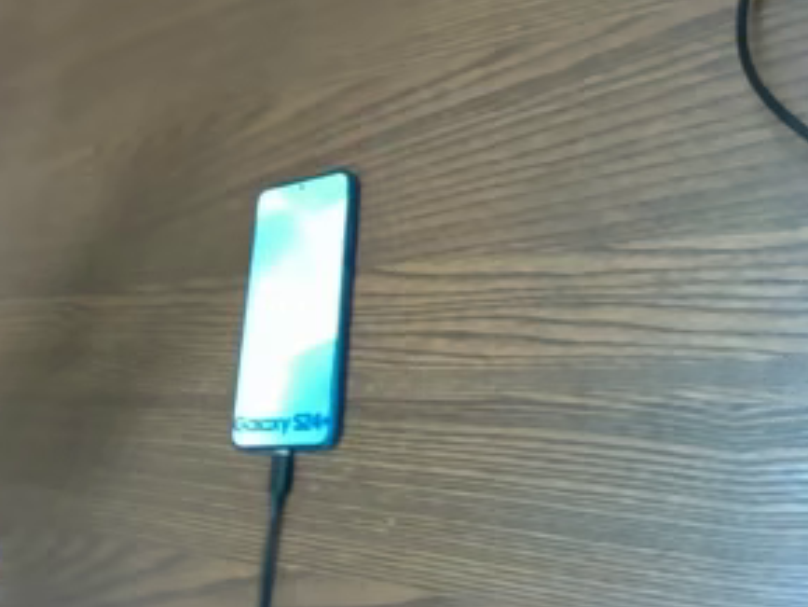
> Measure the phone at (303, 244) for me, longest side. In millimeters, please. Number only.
158
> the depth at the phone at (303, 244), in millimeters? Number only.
531
